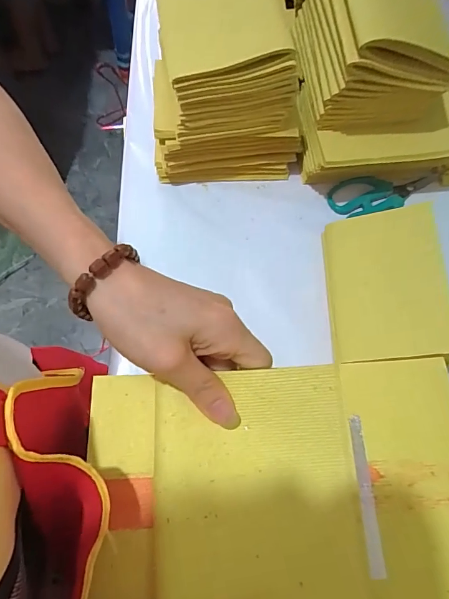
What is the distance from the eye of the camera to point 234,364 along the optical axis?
0.764 feet

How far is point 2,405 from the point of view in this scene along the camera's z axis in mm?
176

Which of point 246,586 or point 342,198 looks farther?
point 342,198

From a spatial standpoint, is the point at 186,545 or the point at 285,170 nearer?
the point at 186,545

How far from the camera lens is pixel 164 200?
497 mm

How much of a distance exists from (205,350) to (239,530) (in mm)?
97

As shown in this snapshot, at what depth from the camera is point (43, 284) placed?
57.10 inches

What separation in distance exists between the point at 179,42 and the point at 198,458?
0.508 m

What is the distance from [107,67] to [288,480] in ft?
6.804

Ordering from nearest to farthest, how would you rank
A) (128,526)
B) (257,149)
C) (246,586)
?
(246,586)
(128,526)
(257,149)

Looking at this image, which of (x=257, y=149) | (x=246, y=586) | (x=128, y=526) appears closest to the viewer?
(x=246, y=586)

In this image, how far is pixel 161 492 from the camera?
217 mm

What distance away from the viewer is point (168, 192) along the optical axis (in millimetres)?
501

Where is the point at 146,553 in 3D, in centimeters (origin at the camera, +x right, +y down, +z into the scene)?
(-4.3, 14.0, 21.9)

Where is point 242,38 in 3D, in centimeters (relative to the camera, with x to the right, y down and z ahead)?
(2.3, -33.2, 50.5)

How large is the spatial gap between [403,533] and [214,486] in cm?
11.3

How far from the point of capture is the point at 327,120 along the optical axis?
0.439 m

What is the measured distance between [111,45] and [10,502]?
207.6 cm

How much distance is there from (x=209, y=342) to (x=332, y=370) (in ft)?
0.235

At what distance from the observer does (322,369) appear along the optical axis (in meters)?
0.224

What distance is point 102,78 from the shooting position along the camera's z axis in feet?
6.109

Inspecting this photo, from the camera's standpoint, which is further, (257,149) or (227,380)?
(257,149)

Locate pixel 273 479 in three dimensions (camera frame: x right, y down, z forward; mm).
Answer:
(27, 101, 222)
